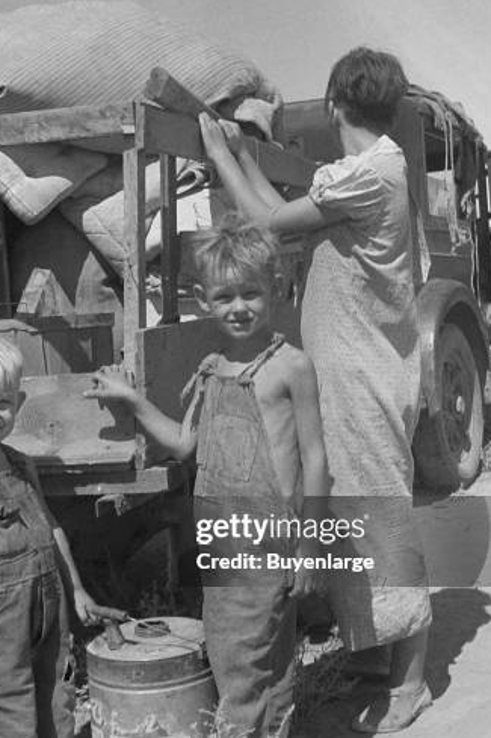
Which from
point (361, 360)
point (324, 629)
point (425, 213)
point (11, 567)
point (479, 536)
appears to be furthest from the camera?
point (425, 213)

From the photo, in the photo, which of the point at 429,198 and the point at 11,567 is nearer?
the point at 11,567

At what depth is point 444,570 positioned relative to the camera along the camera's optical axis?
4.42 m

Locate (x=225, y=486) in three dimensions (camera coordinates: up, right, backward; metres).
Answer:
(-0.28, -0.05, -2.49)

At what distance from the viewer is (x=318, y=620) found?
3717mm

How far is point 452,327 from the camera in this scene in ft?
19.6

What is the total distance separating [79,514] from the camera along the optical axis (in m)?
3.20

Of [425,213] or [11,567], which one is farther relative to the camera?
[425,213]

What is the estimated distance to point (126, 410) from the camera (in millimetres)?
2779

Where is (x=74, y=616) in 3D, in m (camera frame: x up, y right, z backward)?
(-0.88, -0.61, -3.70)

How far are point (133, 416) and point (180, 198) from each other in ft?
4.89

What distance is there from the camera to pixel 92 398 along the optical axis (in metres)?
2.72

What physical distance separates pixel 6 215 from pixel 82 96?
58cm

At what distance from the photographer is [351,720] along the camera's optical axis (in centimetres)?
301

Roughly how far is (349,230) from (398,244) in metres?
0.14

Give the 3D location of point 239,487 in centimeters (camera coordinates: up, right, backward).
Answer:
(-28, -1, -247)

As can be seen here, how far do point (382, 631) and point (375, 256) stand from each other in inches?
40.1

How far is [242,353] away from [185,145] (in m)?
0.72

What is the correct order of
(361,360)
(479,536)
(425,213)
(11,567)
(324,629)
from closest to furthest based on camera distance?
(11,567), (361,360), (324,629), (479,536), (425,213)

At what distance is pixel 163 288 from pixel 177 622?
0.98 m

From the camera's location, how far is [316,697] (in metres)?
3.10

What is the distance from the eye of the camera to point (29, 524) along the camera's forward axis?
7.83 feet

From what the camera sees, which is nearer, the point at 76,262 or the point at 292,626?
the point at 292,626
